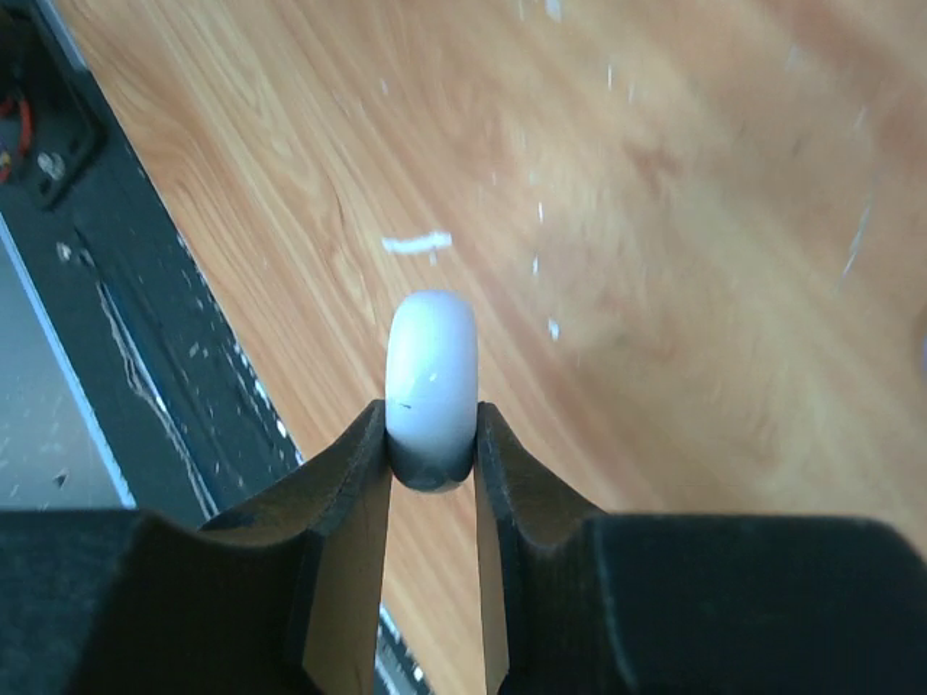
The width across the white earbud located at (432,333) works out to 2.0 centimeters.
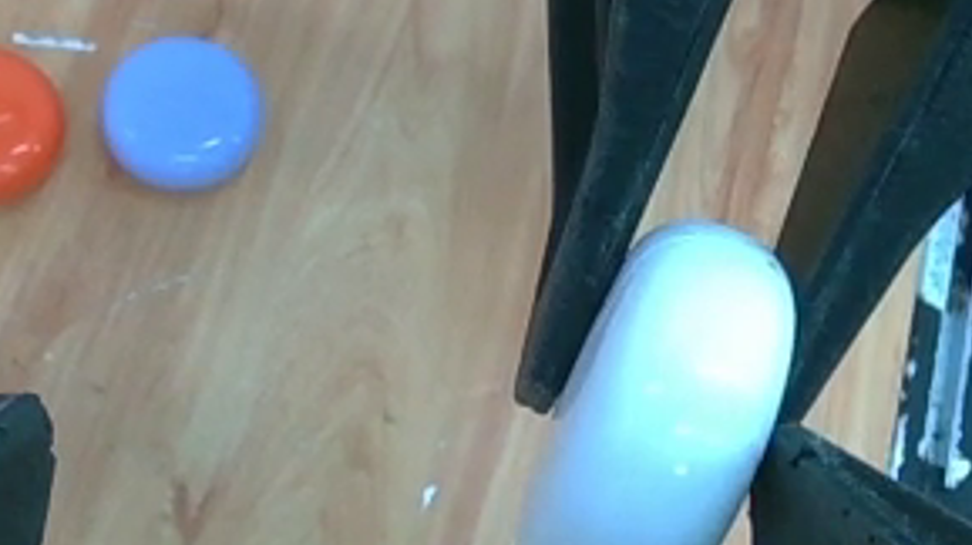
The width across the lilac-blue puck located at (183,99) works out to 4.8 centimeters.
